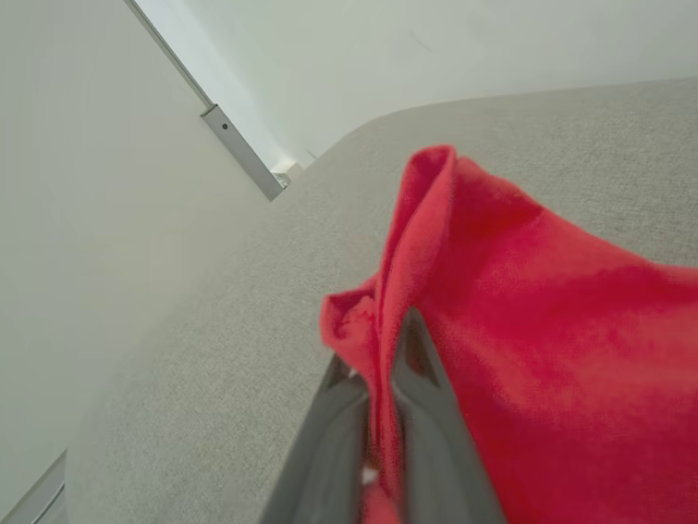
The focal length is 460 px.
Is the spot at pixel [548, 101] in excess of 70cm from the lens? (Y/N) N.
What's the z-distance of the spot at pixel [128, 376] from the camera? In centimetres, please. Roughly 46.0cm.
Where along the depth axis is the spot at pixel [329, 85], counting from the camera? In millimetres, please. Roughly 790mm.
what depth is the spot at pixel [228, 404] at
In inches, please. Roughly 11.7in.
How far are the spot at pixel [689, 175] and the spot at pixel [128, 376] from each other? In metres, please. Roughly 0.480m.
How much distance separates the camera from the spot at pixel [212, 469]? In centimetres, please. Roughly 26.2cm.
